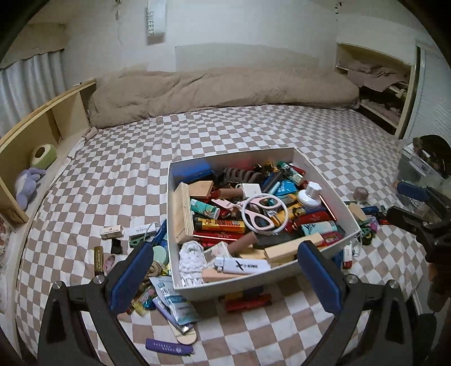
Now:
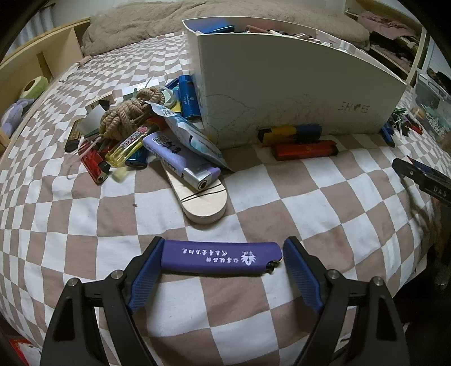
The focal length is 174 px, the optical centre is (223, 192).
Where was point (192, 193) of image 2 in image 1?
[180, 333]
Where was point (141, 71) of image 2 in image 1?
[140, 190]
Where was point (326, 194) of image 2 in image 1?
[251, 333]
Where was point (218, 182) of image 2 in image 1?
[192, 329]
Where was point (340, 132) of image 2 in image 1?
[284, 280]
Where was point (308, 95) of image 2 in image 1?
[247, 285]
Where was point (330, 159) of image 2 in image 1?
[264, 309]
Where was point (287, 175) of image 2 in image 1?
[230, 323]
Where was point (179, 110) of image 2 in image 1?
hidden
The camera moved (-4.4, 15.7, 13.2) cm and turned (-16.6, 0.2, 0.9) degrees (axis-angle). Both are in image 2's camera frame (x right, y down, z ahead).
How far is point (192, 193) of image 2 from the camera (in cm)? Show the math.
Same point in image 1: (180, 333)
Lens distortion: too large to triangulate
Depth ≈ 12.4 cm
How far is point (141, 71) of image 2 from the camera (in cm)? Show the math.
Same point in image 1: (140, 190)
Lens distortion: too large to triangulate
Depth ≈ 30.4 cm
